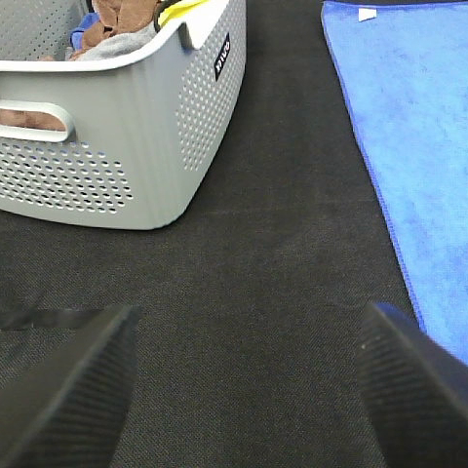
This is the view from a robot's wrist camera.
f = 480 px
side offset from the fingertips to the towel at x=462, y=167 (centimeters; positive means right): 23.0
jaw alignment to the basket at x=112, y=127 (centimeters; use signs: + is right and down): [-9.6, -0.4]
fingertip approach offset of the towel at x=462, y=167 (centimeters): 38.1
